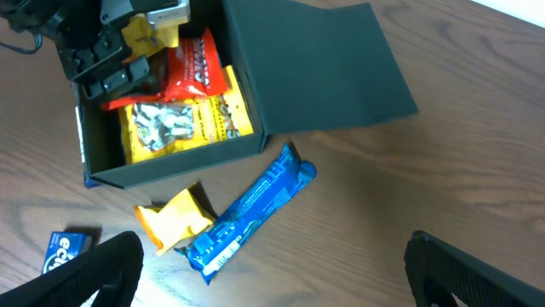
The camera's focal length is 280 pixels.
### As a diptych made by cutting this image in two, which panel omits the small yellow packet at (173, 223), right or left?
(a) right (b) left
a

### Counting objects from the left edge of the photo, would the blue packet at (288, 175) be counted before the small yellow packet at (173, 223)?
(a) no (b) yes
a

